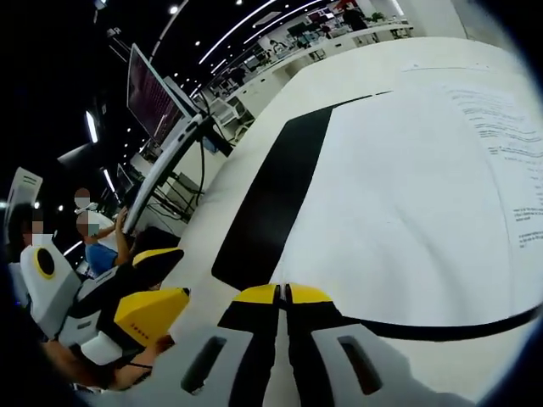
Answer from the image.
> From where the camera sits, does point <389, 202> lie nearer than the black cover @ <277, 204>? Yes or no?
yes
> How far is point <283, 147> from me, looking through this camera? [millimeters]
282 millimeters, roughly.
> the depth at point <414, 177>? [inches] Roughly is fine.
I'd estimate 4 inches.
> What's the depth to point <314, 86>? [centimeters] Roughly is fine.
Somewhere near 41 centimeters.
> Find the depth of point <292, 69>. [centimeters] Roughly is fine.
Looks like 231 centimeters.
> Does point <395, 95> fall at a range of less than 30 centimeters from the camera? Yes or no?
yes
